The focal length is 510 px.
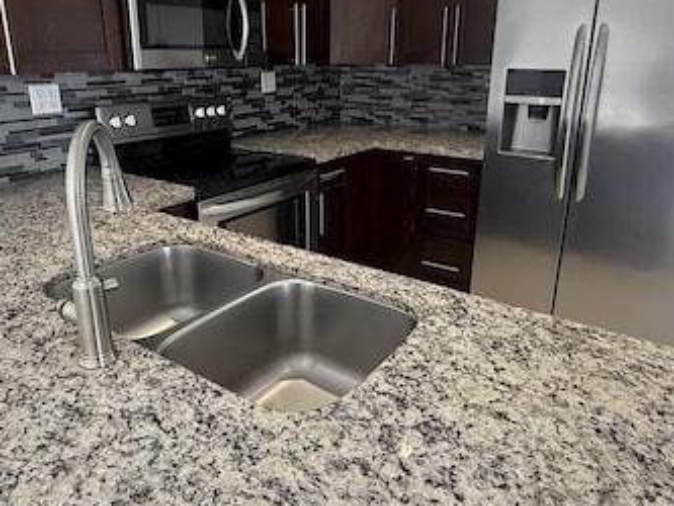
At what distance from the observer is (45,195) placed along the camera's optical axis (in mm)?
1712

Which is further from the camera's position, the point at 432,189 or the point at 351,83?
the point at 351,83

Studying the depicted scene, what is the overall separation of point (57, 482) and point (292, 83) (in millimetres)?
2852

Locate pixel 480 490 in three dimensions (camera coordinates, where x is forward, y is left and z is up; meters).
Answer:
(0.59, -0.15, -0.25)

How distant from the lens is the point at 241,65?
7.37ft

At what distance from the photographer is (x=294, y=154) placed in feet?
7.86

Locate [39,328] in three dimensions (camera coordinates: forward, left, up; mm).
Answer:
(901, 532, -130)

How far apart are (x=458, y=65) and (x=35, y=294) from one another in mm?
2507

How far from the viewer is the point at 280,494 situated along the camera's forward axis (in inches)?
22.8

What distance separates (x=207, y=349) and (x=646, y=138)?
187 centimetres

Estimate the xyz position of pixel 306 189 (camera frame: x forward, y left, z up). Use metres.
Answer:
(2.33, 0.15, 0.31)

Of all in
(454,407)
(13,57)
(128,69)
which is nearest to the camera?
(454,407)

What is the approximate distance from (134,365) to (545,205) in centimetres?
195

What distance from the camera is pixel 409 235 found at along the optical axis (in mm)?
2775

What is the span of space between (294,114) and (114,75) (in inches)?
49.5

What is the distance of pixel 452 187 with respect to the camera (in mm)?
2597

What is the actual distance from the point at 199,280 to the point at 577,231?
1.68 m

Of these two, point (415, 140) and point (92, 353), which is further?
point (415, 140)

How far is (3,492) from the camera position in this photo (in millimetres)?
577

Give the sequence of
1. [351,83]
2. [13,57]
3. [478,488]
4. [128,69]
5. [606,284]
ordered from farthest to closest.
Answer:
[351,83]
[606,284]
[128,69]
[13,57]
[478,488]

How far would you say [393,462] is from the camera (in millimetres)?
627

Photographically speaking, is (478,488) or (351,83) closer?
(478,488)

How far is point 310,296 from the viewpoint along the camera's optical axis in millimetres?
1130
